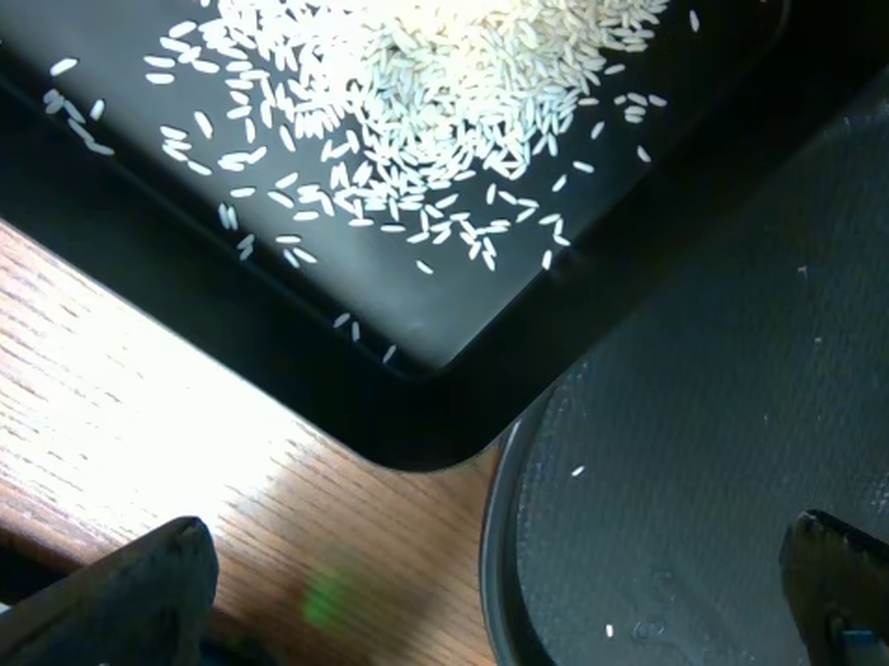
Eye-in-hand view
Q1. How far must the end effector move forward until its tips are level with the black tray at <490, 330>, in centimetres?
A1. 11 centimetres.

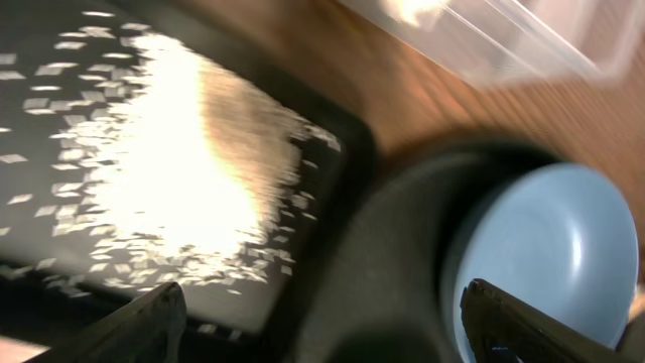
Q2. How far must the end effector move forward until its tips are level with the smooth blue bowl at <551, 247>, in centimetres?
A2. 20 centimetres.

